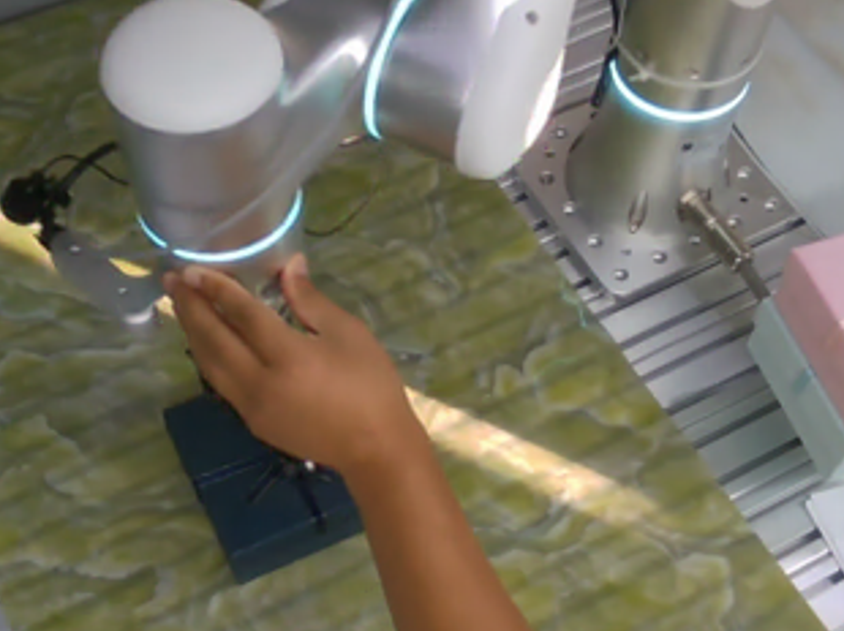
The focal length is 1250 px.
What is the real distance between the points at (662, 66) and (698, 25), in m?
0.056
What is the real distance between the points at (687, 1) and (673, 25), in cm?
2.8
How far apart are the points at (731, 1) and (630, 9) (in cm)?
10.3
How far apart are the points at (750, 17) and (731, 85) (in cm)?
8.0
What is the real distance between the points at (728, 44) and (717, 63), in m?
0.021
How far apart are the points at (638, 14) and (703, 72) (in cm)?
7.4
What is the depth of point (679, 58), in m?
1.058
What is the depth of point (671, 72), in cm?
107.3
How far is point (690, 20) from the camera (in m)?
1.023
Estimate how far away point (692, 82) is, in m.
1.077
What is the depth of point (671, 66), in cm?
106.8
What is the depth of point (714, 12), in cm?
100.8
